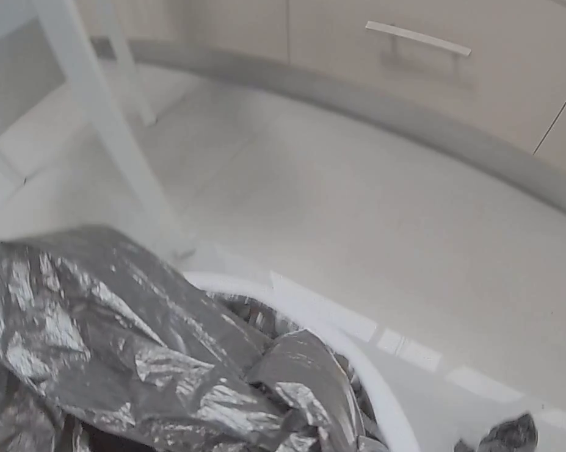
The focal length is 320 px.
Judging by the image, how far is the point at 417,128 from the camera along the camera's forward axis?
570mm

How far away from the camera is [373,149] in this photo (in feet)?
1.91

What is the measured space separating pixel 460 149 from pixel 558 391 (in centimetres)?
45.4

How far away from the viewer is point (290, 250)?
18.27 inches

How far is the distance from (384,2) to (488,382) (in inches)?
21.38

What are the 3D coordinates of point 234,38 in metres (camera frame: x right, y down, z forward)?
(-0.105, -0.371, 0.598)

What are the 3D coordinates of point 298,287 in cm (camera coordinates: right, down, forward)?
(2.0, 8.3, 42.6)

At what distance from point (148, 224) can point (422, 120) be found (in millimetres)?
518

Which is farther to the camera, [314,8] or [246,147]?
[246,147]

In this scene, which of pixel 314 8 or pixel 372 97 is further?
pixel 372 97

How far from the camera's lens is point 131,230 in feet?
1.71

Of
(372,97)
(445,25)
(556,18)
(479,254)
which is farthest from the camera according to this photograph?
(372,97)

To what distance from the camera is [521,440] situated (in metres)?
0.21

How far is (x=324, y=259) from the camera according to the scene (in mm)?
449

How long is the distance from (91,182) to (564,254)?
89.6 cm

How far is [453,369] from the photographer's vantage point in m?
0.33

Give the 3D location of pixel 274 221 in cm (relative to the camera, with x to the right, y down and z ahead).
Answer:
(-1.3, -0.8, 50.0)

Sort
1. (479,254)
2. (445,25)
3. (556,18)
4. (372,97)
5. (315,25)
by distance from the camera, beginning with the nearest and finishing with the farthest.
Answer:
(556,18) < (445,25) < (479,254) < (315,25) < (372,97)

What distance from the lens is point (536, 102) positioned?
0.35m

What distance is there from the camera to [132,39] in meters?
0.79

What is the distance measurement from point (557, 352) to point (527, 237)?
20.5 cm

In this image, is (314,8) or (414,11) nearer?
(414,11)

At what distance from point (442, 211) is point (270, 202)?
285 millimetres
